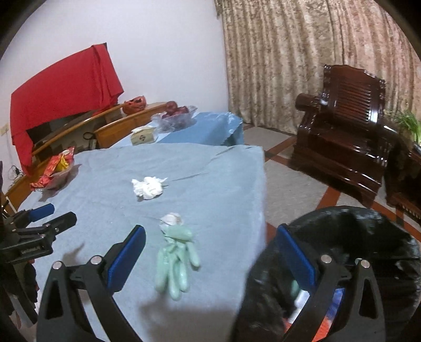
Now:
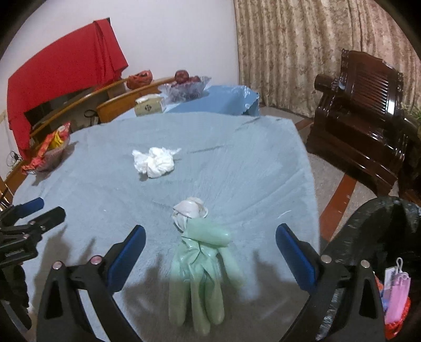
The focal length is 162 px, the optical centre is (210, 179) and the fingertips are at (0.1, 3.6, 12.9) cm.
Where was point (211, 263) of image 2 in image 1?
[182, 252]
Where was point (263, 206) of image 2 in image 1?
[222, 217]
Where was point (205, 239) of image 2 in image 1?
[178, 237]
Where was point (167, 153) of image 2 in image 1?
[157, 181]
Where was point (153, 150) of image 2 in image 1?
[147, 179]
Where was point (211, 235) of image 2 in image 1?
[182, 234]
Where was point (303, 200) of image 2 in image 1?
[249, 213]
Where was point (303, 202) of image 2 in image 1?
[249, 214]
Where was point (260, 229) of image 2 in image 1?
[217, 232]
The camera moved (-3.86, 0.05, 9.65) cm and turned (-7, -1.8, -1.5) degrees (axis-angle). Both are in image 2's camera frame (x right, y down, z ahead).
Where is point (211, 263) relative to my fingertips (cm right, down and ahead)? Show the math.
In image 1: (182, 252)
Lens distortion: significant, but it mostly cancels in the depth
Corrected for the turn = (182, 252) rotated by (7, 1.8, 1.5) degrees = (187, 228)
Shift in y = 228 − 263 = -35 px
Pixels from centre = 228 − 179 = 49 px
Depth = (focal length × move down − pixels from centre × move ahead) ÷ shift = (162 × 0.05 − 49 × 9.65) ÷ (-35) = (8.1 − 472.85) ÷ (-35) = -464.75 ÷ (-35) = 13.3 cm
Right of the camera ≈ 0.1 cm
Down from the camera ≈ 7.6 cm
Offset = (right, down, depth) − fingertips = (0.1, 7.6, 13.3) − (0.1, 3.6, 12.9) = (0.0, 4.0, 0.4) cm
If I closed now, would that point be between the fingertips? no
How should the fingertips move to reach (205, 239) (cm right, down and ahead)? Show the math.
In image 1: (178, 237)
Lens distortion: too large to triangulate
Depth by eye ≈ 14.5 cm
Right of the camera ≈ -0.5 cm
Down from the camera ≈ 5.6 cm
Offset = (right, down, depth) − fingertips = (-0.5, 5.6, 14.5) − (0.1, 3.6, 12.9) = (-0.6, 2.0, 1.6) cm
If I closed now, would that point be between the fingertips? no
